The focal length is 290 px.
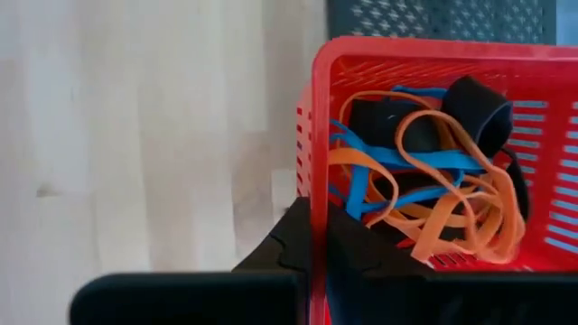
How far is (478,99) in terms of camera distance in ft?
0.417

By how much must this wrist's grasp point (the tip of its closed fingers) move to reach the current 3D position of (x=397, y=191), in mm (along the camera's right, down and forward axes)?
(36, -6, 14)

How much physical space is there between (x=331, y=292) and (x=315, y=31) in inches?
13.58

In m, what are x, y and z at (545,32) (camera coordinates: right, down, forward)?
(0.396, -0.199, 0.448)

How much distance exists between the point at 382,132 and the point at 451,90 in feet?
0.121

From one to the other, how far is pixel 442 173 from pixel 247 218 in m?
0.255

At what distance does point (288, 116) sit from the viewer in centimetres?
35.8

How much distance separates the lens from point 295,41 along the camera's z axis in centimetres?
35.6

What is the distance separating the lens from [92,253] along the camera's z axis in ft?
0.985

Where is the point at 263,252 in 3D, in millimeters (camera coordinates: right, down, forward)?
(-5, 20, 66)

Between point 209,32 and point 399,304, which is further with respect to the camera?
point 209,32

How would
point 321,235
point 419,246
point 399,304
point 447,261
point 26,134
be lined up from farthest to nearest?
point 26,134, point 447,261, point 419,246, point 321,235, point 399,304

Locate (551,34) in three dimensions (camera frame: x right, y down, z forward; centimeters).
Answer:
(40.9, -19.7, 45.2)

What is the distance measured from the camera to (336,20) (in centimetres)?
35.5

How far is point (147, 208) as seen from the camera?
31.5 centimetres

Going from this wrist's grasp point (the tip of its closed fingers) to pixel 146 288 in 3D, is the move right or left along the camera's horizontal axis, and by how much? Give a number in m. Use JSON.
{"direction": "left", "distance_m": 0.027}

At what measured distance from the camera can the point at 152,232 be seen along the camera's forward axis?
317 mm

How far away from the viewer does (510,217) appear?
0.133 meters

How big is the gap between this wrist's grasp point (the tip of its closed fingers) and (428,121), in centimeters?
6.9

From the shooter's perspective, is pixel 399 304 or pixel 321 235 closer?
pixel 399 304

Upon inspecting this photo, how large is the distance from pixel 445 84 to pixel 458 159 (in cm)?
3.8

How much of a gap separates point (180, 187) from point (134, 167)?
2.01 inches

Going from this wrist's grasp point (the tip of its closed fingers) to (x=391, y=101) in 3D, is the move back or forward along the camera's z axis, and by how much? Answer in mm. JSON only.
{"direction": "forward", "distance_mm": 27}

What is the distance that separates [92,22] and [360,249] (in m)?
0.348

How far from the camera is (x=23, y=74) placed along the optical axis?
277mm

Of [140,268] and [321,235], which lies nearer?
[321,235]

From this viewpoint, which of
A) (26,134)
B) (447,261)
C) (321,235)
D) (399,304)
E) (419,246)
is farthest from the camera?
(26,134)
